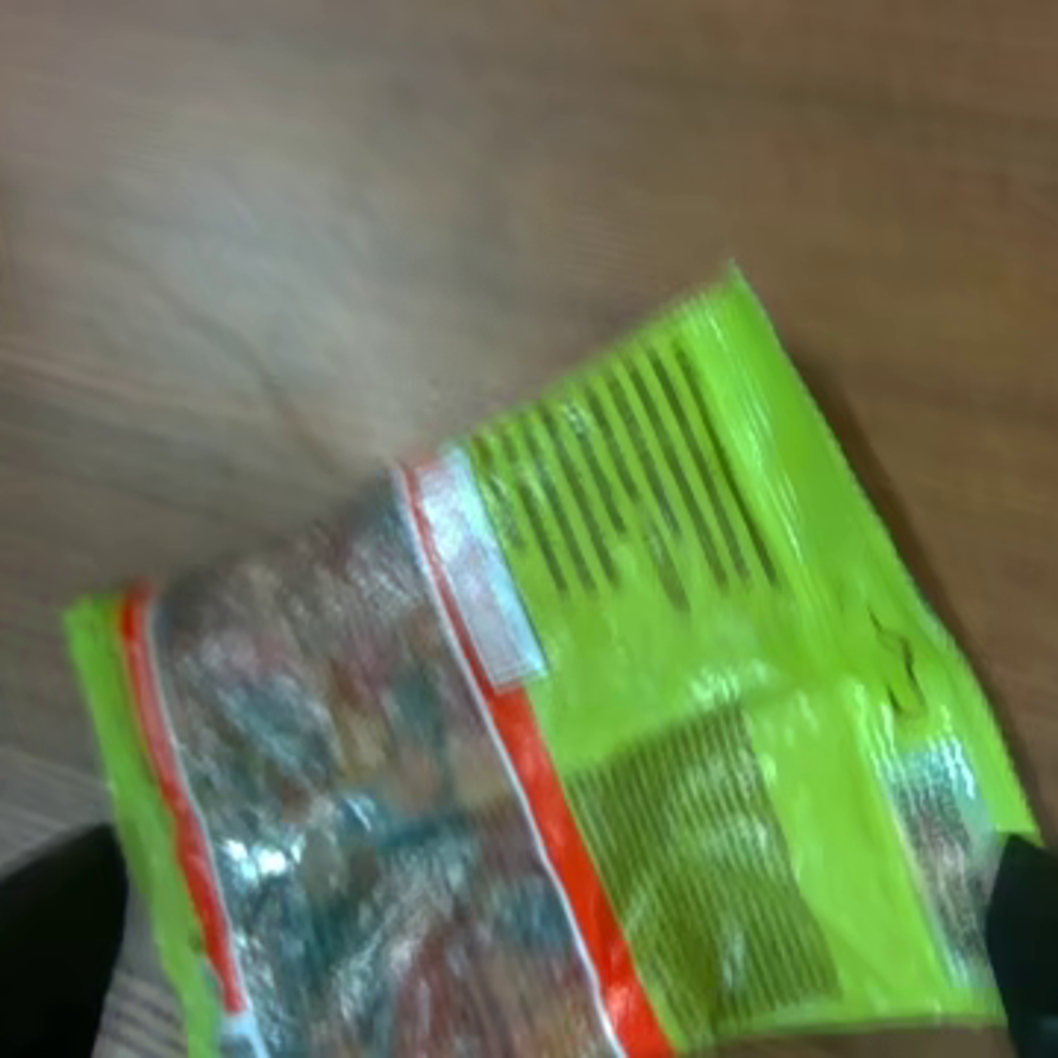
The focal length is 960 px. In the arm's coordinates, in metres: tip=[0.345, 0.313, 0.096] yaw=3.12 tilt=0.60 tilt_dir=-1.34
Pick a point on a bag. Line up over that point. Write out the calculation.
Bag: pixel (568, 794)
Spot straight below the gripper: (641, 773)
Error right in the picture ≈ -0.015 m
Error up in the picture ≈ -0.004 m
Picture right, in the arm's axes = (cos(yaw), sin(yaw)) = (cos(3.12), sin(3.12)) = (-1.000, 0.022)
Picture up, in the arm's axes = (-sin(yaw), cos(yaw)) = (-0.022, -1.000)
Move = error right × picture right + error up × picture up = -0.015 × (-1.000, 0.022) + (-0.004) × (-0.022, -1.000) = (0.015, 0.004) m
Target = tip + move = (0.345, 0.313) + (0.015, 0.004) = (0.360, 0.317) m
Distance to move = √(0.015² + 0.004²) = 0.016 m
Lined up already (within 0.02 m)? 0.016 < 0.02, so yes
